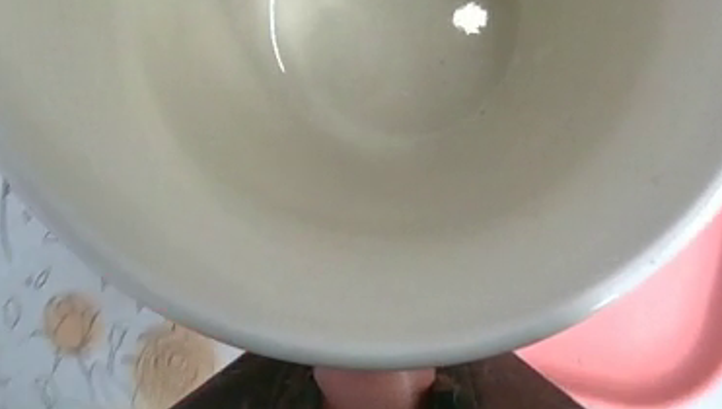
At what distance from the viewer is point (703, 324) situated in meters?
0.277

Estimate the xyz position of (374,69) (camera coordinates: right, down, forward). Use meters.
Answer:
(0.002, -0.022, 0.137)

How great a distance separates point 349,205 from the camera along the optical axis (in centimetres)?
11.4

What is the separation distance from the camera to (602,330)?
28.0 centimetres

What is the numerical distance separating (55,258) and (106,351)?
0.119 ft

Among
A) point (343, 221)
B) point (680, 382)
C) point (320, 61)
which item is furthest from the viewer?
point (680, 382)

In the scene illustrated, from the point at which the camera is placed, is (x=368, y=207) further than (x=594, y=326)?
No

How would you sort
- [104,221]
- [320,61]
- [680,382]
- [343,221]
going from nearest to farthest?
1. [104,221]
2. [343,221]
3. [320,61]
4. [680,382]

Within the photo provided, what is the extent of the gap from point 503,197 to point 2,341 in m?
0.240

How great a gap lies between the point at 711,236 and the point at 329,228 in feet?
0.696

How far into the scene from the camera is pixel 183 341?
0.951 feet

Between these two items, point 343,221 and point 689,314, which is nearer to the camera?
point 343,221

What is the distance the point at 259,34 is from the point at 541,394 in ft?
0.237

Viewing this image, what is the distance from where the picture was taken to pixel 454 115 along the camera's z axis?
0.131 m

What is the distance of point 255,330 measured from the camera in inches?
3.15

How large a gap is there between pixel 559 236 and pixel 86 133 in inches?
2.02

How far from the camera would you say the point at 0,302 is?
0.292 m

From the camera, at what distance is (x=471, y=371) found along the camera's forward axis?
0.096 meters

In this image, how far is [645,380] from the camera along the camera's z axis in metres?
0.278

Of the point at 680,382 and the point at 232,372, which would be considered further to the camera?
the point at 680,382

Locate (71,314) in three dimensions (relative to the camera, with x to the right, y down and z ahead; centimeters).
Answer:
(-9.8, 3.7, 29.1)

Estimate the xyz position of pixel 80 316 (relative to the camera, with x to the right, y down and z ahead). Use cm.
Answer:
(-9.5, 3.8, 29.1)

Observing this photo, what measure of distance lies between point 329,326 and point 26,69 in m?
0.040
